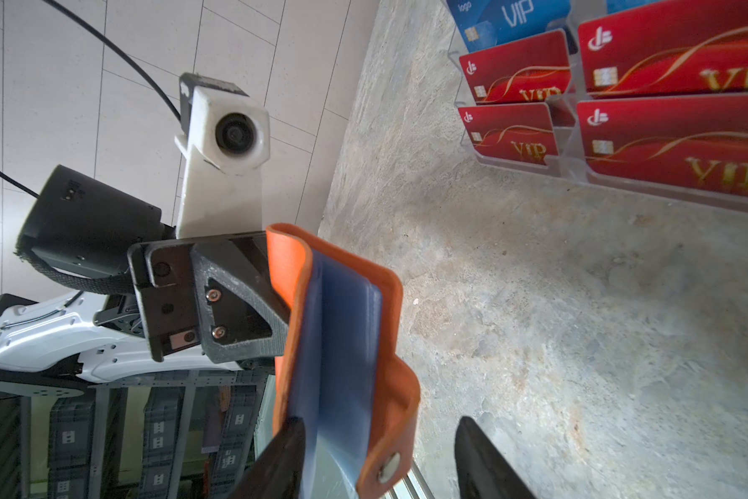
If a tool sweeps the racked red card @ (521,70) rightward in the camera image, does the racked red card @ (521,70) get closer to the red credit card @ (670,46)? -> Yes.
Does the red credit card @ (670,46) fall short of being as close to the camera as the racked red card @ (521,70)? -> No.
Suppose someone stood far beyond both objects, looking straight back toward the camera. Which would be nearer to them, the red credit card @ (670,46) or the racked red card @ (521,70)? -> The racked red card.
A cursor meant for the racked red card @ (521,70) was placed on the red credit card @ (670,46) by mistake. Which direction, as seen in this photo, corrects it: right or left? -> Left.
